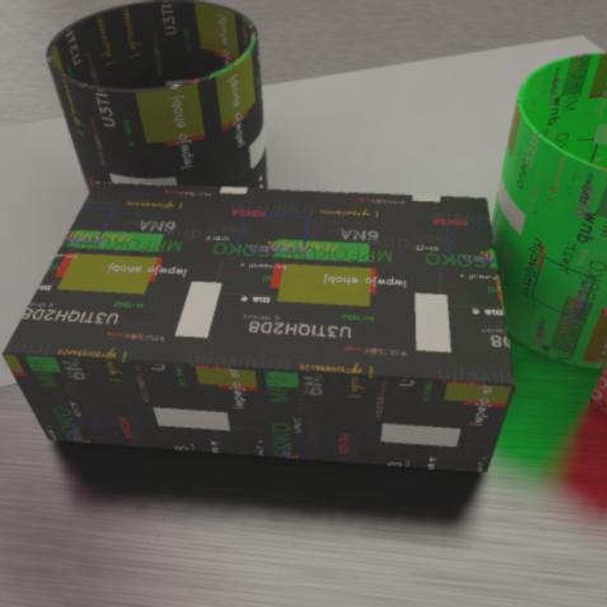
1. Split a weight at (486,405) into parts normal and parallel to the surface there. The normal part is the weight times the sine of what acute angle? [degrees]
0 deg
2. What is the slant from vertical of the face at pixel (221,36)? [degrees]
0 deg
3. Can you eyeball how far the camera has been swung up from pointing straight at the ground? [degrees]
44 deg
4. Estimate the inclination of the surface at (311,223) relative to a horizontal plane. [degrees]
0 deg
